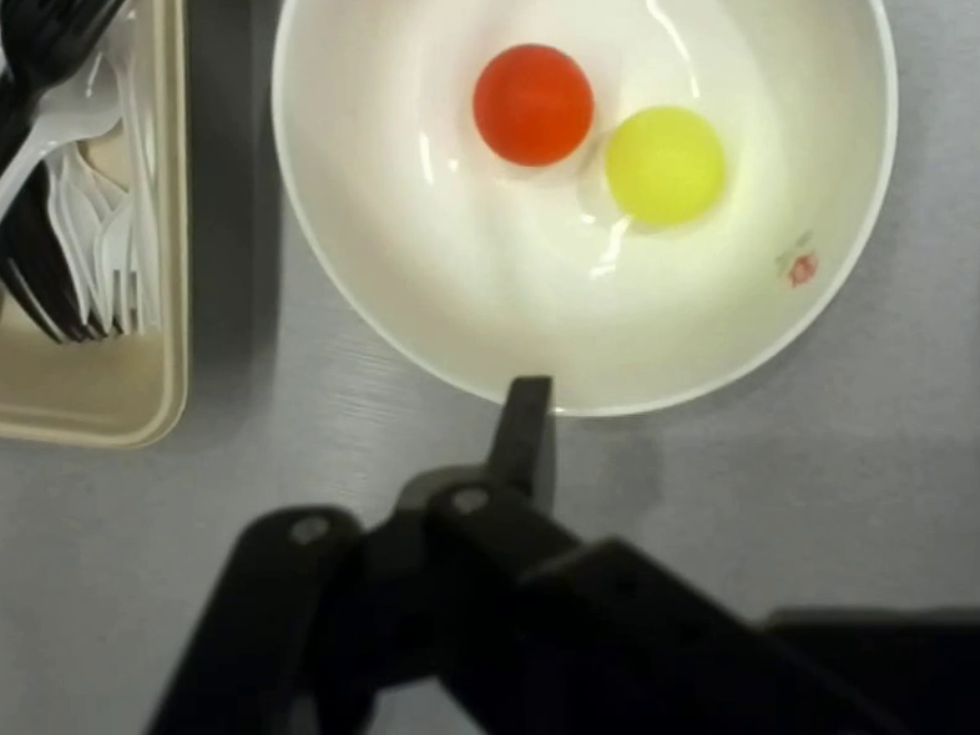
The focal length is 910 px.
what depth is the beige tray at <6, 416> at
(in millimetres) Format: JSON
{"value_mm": 322}
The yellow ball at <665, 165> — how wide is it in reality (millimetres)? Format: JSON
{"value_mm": 39}
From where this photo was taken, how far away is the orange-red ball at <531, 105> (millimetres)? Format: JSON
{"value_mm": 290}
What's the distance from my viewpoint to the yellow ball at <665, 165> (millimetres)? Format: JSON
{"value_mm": 293}
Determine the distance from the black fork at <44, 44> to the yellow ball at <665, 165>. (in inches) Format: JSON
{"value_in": 8.2}
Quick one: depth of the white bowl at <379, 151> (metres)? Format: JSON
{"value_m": 0.306}
